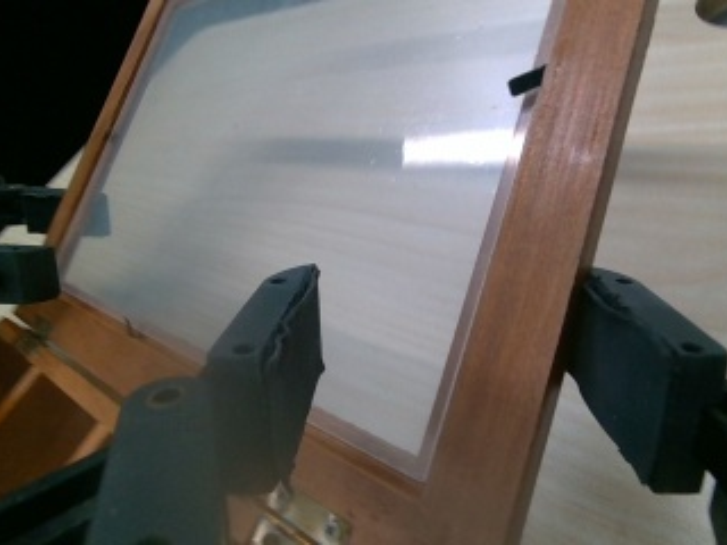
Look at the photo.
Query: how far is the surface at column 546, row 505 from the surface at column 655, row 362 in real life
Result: Around 8.4 cm.
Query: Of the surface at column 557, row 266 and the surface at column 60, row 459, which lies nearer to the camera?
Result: The surface at column 557, row 266 is closer to the camera.
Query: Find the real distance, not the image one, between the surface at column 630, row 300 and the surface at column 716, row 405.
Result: That's roughly 1.9 cm.
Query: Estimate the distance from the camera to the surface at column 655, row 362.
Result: Maybe 6.7 cm.
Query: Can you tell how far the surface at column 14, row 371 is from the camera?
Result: I'd estimate 24.1 cm.
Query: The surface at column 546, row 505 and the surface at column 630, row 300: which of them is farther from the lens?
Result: The surface at column 546, row 505 lies farther out.
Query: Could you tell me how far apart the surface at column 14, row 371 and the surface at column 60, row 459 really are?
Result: Just about 5.8 cm.
